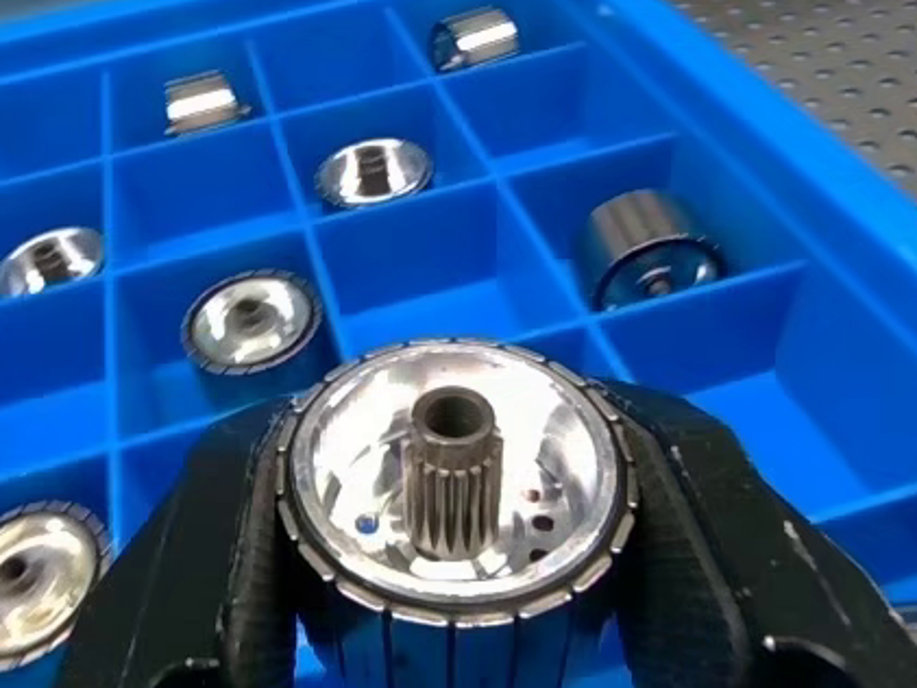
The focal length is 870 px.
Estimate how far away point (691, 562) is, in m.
0.068
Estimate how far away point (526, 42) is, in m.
0.291
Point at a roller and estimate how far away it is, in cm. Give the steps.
Location: (449, 525)
Endpoints: (289, 541), (632, 523)
Size in the image = √((632 - 289)² + (541 - 523)²) = 343 px
Physical size ≈ 3.1 cm
Depth = focal length · physical size / size in the image = 870 · 3.1 / 343 = 7.9 cm
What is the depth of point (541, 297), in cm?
20.7
